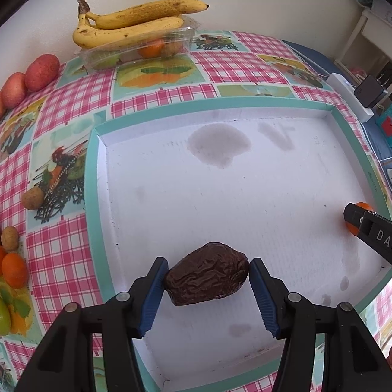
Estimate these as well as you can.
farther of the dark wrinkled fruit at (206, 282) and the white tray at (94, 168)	the white tray
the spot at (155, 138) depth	17.0 cm
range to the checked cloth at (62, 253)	13.1 cm
